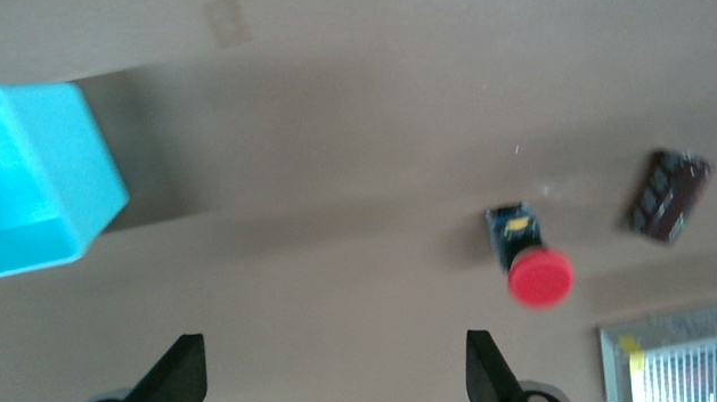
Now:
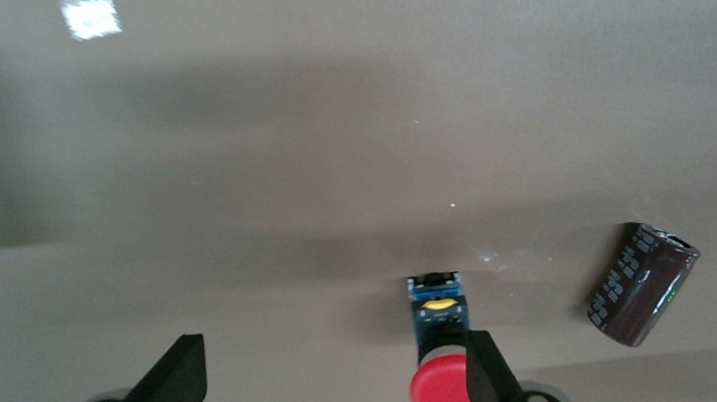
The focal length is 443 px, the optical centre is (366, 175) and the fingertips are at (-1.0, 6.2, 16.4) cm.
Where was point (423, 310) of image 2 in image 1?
[505, 230]
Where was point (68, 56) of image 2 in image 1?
[214, 64]
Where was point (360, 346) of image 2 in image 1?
[449, 271]
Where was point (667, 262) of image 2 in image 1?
[690, 178]
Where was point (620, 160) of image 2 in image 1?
[645, 98]
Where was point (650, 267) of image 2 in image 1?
[677, 183]
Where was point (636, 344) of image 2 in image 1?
[670, 247]
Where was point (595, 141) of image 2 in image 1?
[623, 86]
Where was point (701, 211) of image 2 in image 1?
[714, 134]
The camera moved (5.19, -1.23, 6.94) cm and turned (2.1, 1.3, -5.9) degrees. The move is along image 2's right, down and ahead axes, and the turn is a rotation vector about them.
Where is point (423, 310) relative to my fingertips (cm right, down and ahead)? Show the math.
Match in image 1: (505, 230)
Lens distortion: small
Without the rotation = (505, 230) rotated by (-2.1, -1.3, 5.9) degrees = (488, 260)
Disparity in x = 488 - 423 = 65 px
Pixels from centre = 488 - 366 = 122 px
Depth = (focal length × move right - pixels from centre × move ahead) / disparity = (443 × 5.19 - 122 × 6.94) / 65 = (2299.17 - 846.68) / 65 = 1452.49 / 65 = 22.3 cm
Right of the camera = (x - centre x) × depth / focal length = (423 - 366) × 22.3 / 443 = 2.9 cm
Down from the camera = (y - centre y) × depth / focal length = (310 - 175) × 22.3 / 443 = 6.8 cm
Offset = (right, down, depth) - fingertips = (2.9, 6.8, 22.3) - (-1.0, 6.2, 16.4) = (3.9, 0.6, 5.9) cm
Between the fingers? no
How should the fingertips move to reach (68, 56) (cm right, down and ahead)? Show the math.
Match in image 1: (214, 64)
Lens distortion: small
Without the rotation = (214, 64) rotated by (-2.1, -1.3, 5.9) degrees = (216, 65)
Disparity in x = 216 - 68 = 148 px
Pixels from centre = 216 - 366 = -150 px
Depth = (focal length × move right - pixels from centre × move ahead) / disparity = (443 × 5.19 - (-150) × 6.94) / 148 = (2299.17 - (-1041)) / 148 = 3340.17 / 148 = 22.6 cm
Right of the camera ≈ -15.3 cm
Down from the camera ≈ -6.2 cm
Offset = (right, down, depth) - fingertips = (-15.3, -6.2, 22.6) - (-1.0, 6.2, 16.4) = (-14.3, -12.4, 6.2) cm
Between the fingers? no
